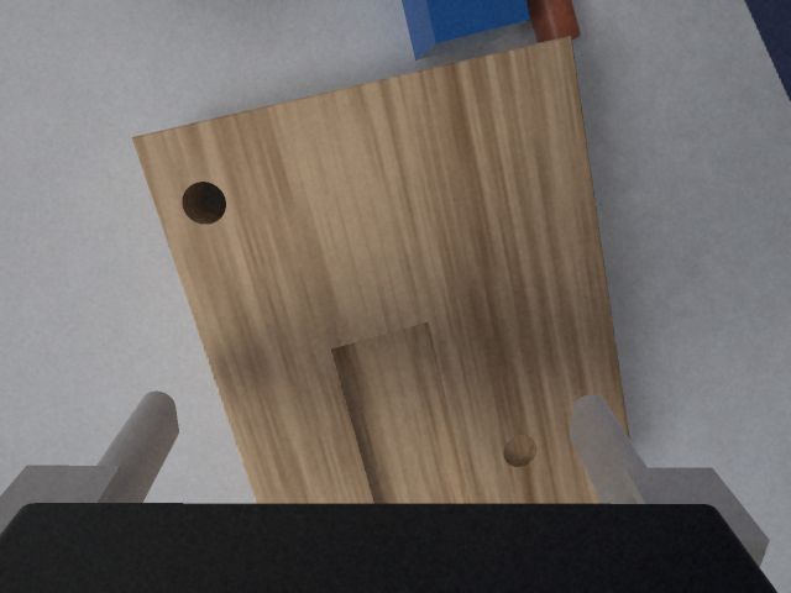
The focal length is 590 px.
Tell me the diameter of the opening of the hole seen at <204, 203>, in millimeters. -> 12
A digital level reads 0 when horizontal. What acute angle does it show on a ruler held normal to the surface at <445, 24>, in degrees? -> 90
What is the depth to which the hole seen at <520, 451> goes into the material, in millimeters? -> 4
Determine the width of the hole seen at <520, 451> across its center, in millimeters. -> 12
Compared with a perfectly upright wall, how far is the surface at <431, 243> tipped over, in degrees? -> 90
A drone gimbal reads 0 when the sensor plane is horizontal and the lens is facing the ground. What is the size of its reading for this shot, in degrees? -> 16
